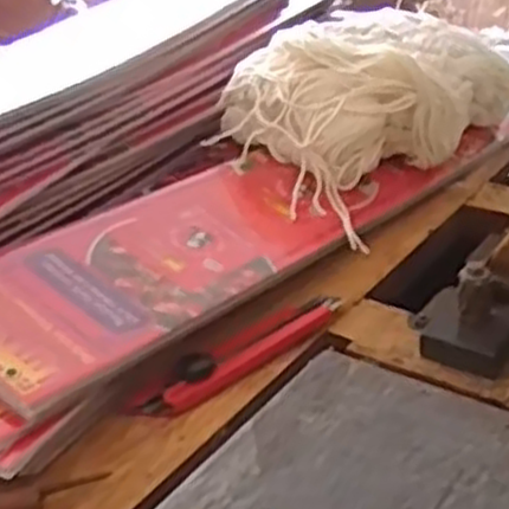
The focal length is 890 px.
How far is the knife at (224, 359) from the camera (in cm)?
51.6
